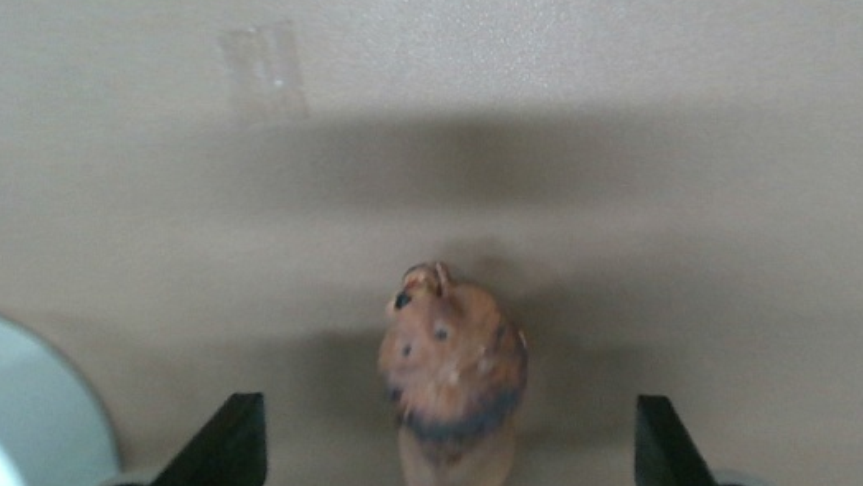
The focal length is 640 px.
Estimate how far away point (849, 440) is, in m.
0.209
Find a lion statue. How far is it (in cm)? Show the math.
Position in the image: (452, 387)
Endpoints: (396, 410), (517, 410)
Apparent size = 517 - 396 = 121 px
Actual size: about 2.7 cm
Distance from the camera = focal length * actual size / apparent size = 640 * 2.7 / 121 = 14.3 cm
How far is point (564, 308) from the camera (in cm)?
20.3
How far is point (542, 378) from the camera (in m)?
0.206
